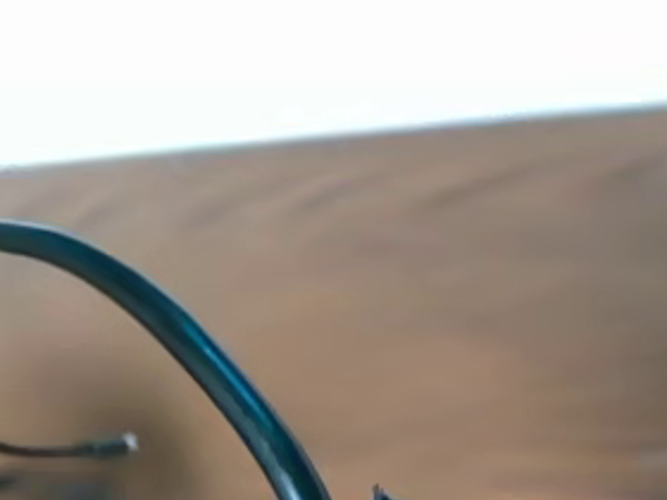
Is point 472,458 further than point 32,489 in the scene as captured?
No

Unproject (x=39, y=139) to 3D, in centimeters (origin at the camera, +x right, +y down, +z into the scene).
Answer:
(-29.2, -10.9, 77.3)

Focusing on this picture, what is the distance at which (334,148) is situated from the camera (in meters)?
0.64

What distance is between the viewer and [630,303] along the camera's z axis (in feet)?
1.55

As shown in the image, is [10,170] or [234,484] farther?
[10,170]

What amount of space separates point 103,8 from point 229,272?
0.26 meters

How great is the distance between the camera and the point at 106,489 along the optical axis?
486 millimetres

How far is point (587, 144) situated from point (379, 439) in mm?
271

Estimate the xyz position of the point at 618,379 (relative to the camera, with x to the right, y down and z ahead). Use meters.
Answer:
(0.164, 0.075, 0.442)

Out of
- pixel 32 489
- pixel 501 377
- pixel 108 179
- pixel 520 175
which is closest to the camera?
pixel 501 377

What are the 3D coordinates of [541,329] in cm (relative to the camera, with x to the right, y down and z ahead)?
(12.9, 5.0, 47.7)

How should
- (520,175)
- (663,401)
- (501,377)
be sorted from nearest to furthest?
(663,401), (501,377), (520,175)

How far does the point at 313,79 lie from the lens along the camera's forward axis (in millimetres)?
671

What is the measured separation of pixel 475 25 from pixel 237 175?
0.22 meters

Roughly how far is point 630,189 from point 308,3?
0.919 ft

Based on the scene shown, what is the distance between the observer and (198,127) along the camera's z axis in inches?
28.35

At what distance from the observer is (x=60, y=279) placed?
626 mm

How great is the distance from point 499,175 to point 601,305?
0.452 ft

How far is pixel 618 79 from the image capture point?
23.52 inches

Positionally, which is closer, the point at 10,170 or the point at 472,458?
the point at 472,458

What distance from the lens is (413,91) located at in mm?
653

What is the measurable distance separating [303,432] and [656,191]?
285 mm

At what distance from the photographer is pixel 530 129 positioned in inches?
23.46
